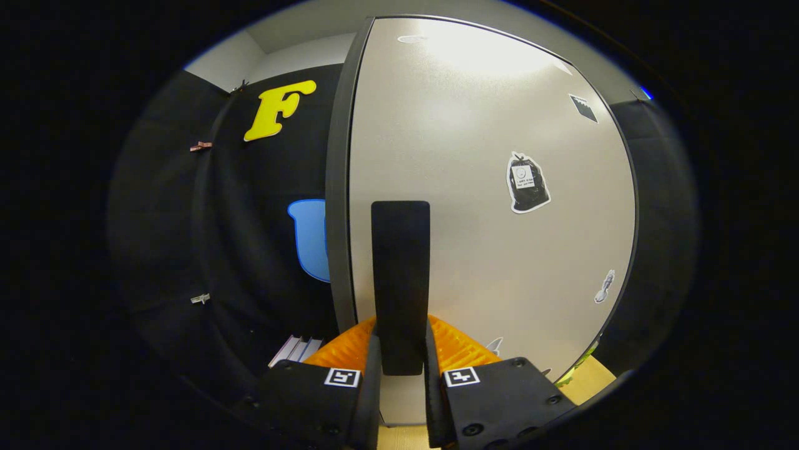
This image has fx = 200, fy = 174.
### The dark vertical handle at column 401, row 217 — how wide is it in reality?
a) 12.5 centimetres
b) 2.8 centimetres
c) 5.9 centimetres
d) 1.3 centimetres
b)

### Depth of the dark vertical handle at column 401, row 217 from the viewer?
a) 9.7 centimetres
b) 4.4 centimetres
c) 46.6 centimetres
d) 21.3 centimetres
a)

